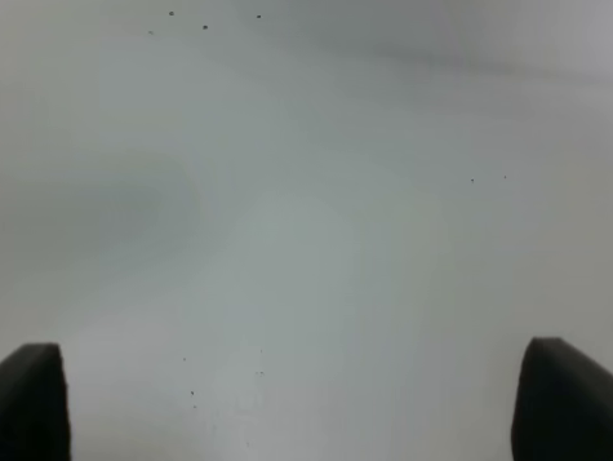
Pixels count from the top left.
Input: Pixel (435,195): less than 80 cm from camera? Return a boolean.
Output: true
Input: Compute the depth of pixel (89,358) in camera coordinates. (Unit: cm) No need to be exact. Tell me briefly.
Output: The camera is separated from pixel (89,358) by 37 cm.
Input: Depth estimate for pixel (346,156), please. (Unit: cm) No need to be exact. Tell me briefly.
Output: The range from the camera to pixel (346,156) is 44 cm.
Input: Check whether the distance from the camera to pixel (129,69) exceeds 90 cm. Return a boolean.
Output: false
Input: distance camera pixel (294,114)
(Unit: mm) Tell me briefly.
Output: Pixel (294,114) lies at roughly 452 mm from the camera.
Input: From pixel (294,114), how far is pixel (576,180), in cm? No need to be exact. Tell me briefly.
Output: The real-world distance between pixel (294,114) and pixel (576,180) is approximately 16 cm.
